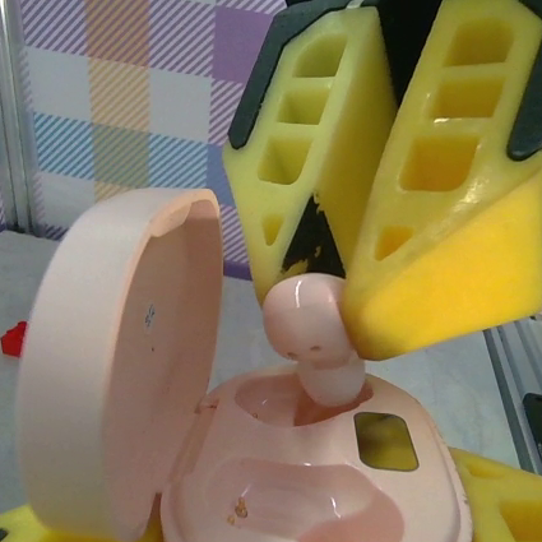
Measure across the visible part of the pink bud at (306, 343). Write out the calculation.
Physical size ≈ 1.1 cm
Endpoints: (277, 351), (346, 333)
Apparent size = √((346 − 277)² + (351 − 333)²) = 71 px
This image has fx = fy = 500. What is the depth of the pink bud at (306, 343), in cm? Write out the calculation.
Distance = focal length × physical size / apparent size = 500 × 1.1 / 71 = 7.7 cm
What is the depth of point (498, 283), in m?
0.08
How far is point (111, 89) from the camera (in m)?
0.70
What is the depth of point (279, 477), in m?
0.07
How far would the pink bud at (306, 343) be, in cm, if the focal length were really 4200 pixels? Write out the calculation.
Distance = focal length × physical size / apparent size = 4200 × 1.1 / 71 = 65.1 cm
